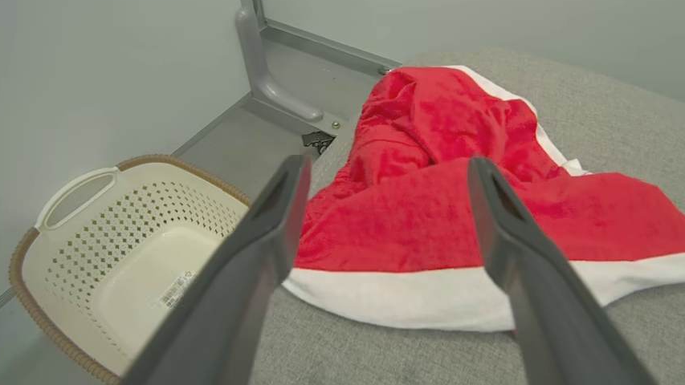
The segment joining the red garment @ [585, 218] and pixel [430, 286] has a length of 107 mm.
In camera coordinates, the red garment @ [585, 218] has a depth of 232 mm.
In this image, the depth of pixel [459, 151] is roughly 274 mm.
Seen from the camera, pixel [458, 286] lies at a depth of 214 mm.
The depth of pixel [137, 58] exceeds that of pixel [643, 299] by 318 mm.
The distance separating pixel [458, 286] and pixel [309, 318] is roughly 92 mm.
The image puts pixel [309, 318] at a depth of 248 mm.
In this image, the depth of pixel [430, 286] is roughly 220 mm.
